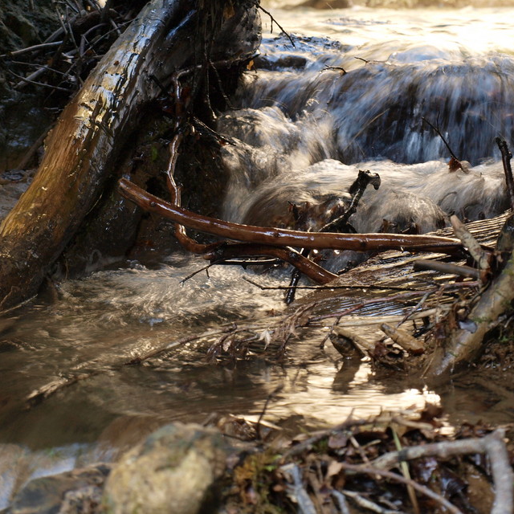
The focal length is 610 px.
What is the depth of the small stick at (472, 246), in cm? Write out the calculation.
Edge pixels: (451, 215), (489, 267)
Actual size ≈ 23.7 cm
Size in pixels = √((489 - 451)² + (267 - 215)²) = 64 px
Depth = focal length · actual size / size in pixels = 610 · 23.7 / 64 = 225.9 cm
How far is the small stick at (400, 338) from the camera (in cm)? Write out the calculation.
Edge pixels: (380, 326), (424, 351)
Actual size ≈ 19.1 cm
Size in pixels = √((424 - 380)² + (351 - 326)²) = 51 px
Depth = focal length · actual size / size in pixels = 610 · 19.1 / 51 = 228.5 cm
